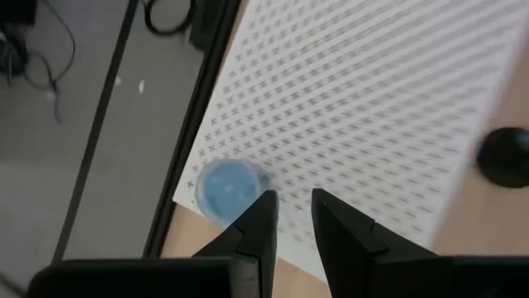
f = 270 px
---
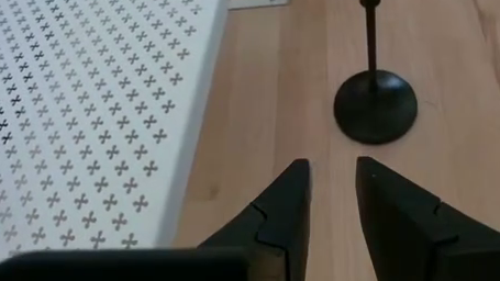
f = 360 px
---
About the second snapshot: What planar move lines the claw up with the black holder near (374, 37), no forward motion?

3.7 cm right; 2.1 cm up

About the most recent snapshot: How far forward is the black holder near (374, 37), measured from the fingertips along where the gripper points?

12.4 cm

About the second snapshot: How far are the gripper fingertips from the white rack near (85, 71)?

16.7 cm

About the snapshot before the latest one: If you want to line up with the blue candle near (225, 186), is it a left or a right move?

Left

